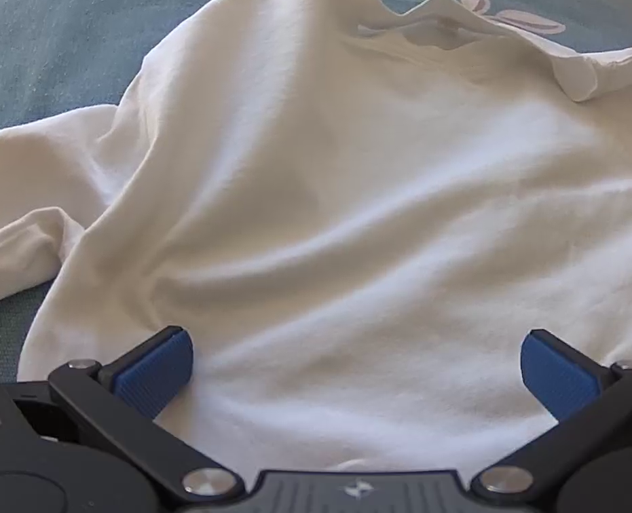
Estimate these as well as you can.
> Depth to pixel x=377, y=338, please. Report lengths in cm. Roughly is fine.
approx. 16 cm
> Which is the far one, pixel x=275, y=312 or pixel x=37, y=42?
pixel x=37, y=42
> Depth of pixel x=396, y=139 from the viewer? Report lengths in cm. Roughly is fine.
approx. 22 cm
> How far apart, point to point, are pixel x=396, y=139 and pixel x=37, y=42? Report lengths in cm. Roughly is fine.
approx. 20 cm
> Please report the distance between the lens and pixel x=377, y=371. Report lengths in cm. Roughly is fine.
approx. 16 cm
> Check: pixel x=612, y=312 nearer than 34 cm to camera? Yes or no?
yes
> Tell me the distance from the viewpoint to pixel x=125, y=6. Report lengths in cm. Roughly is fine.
approx. 26 cm
